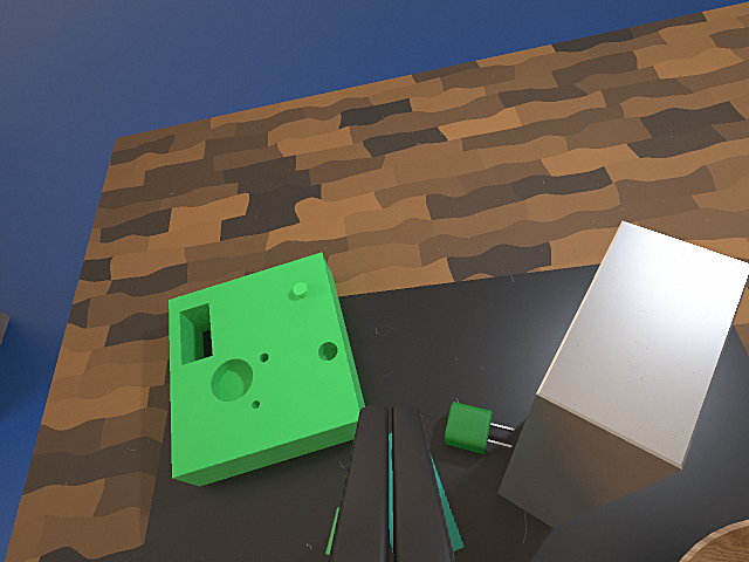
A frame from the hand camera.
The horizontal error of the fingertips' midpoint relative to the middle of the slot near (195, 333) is 24.9 cm.
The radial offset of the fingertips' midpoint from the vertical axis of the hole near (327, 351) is 14.4 cm.
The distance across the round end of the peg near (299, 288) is 1.3 cm.
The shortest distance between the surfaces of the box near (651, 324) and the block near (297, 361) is 10.6 cm.
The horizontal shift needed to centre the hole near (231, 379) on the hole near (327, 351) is 8.2 cm.
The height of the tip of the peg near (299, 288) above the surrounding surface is 0.7 cm.
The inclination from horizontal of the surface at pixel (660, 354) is 0 degrees.
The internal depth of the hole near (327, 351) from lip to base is 1.4 cm.
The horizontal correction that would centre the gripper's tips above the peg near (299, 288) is 20.6 cm.
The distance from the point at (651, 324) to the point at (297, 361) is 28.4 cm.
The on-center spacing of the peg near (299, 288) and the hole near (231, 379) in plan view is 9.4 cm.
